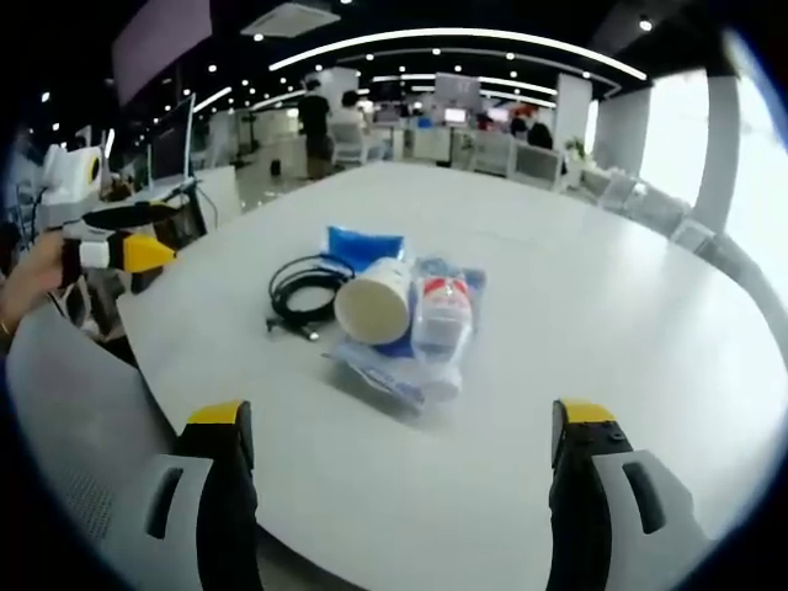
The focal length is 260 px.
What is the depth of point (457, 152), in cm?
315.0
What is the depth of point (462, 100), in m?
2.50
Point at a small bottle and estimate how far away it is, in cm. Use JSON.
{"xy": [445, 313], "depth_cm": 21.9}
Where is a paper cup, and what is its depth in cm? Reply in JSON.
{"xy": [371, 304], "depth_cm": 23.5}
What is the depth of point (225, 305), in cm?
30.8
